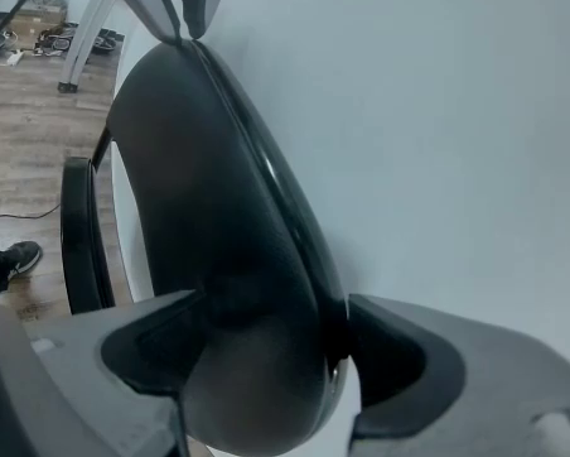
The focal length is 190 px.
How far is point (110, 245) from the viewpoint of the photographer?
68.6 centimetres

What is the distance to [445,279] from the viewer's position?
3.96 inches

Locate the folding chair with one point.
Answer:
[211,188]

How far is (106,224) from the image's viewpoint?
0.680 m

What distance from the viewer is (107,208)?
2.303 feet

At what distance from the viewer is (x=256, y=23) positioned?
12.3 cm

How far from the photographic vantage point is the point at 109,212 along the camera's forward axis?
2.295 ft
